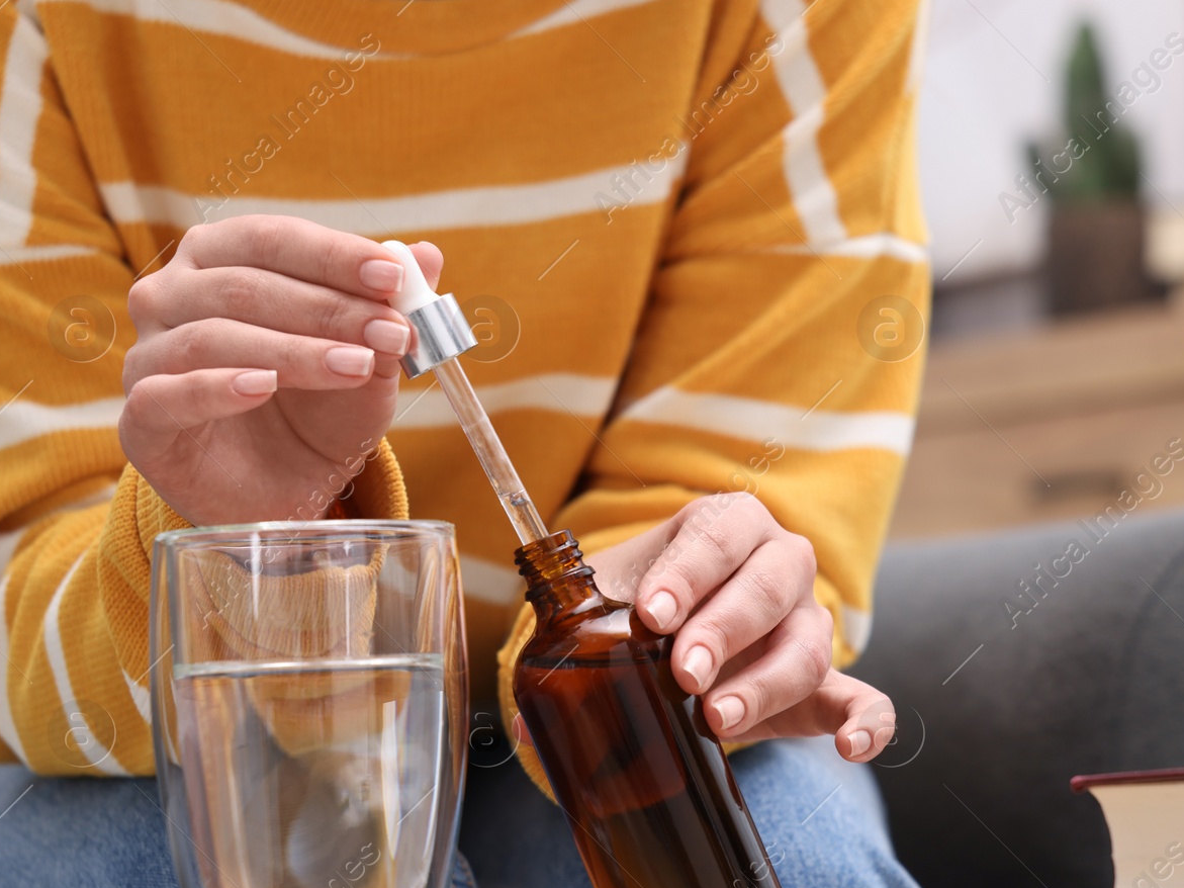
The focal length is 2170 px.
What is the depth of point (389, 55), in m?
0.847
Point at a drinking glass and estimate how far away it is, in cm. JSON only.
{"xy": [310, 749], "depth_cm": 56.4}
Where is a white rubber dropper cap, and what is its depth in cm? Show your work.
Location: (427, 316)
Opposite edges: (396, 240), (445, 361)
Size in the image = sqrt((445 - 396)^2 + (361 - 240)^2) = 131 px
Real size ≈ 3.7 cm
Distance from the camera = focal length * real size / size in the image = 2170 * 3.7 / 131 = 61.3 cm
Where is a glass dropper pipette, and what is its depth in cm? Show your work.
Location: (458, 385)
Opposite edges: (389, 240), (532, 541)
Size in the image = sqrt((532 - 389)^2 + (541 - 240)^2) = 333 px
Real size ≈ 9.4 cm
Distance from the camera = focal length * real size / size in the image = 2170 * 9.4 / 333 = 61.3 cm
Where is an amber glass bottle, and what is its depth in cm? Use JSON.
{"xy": [637, 774], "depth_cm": 59.8}
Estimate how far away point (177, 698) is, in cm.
58.0
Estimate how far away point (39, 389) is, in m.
0.807
